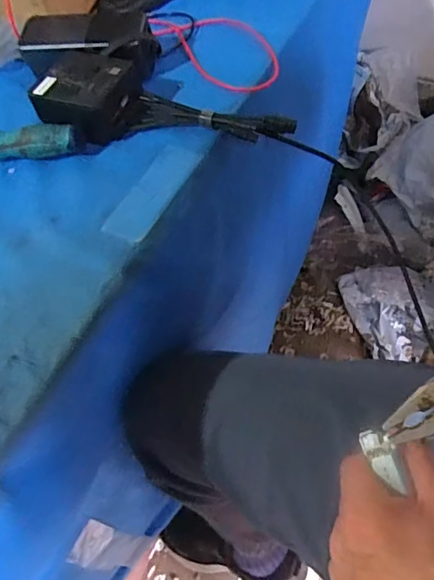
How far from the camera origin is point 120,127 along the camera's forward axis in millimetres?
499

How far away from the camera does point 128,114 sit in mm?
494

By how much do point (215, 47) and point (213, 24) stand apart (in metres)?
0.04

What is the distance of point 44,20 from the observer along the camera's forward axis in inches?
21.40

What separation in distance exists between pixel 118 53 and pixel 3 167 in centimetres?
15.6

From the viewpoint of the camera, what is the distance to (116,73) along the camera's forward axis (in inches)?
19.34

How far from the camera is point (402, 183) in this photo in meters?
1.00

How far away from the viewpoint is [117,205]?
1.503 ft

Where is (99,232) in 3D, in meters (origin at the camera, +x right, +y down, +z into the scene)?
(-0.095, -0.052, 0.448)

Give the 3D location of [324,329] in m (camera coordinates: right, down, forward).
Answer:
(0.231, 0.079, 1.023)

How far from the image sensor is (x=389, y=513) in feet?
0.86

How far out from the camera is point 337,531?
0.28 metres

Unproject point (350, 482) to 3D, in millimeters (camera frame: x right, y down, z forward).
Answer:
(78, 109, 285)

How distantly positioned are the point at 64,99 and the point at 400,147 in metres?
0.72

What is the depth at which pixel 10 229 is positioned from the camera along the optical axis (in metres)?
0.47
